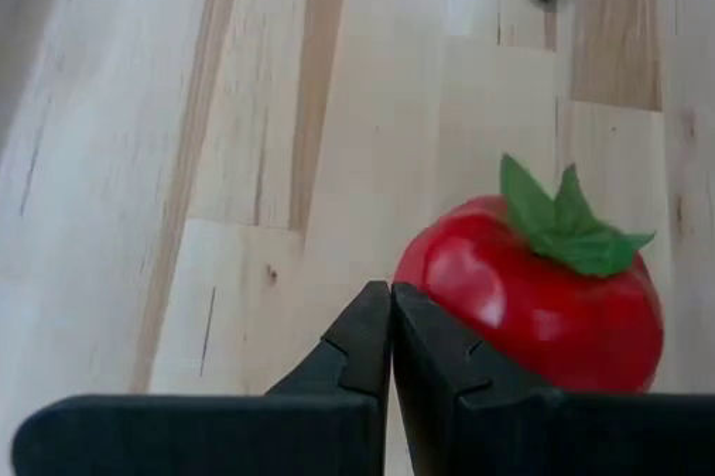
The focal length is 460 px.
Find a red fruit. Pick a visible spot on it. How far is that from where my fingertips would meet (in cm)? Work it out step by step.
Where the fingertips would meet: pixel (394, 305), depth ≈ 11.0 cm
Red fruit: pixel (536, 273), depth ≈ 9.6 cm
Forward = object depth - fingertip depth = 9.6 - 11.0 = -1.4 cm
Right of the fingertips ≈ 2.9 cm
Down from the fingertips ≈ -0.9 cm
Total distance = √(forward² + right² + down²) = √((-1.4)² + 2.9² + (-0.9)²) = 3.3 cm
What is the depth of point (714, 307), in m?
0.164
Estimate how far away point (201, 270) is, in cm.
15.9
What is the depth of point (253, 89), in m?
0.177
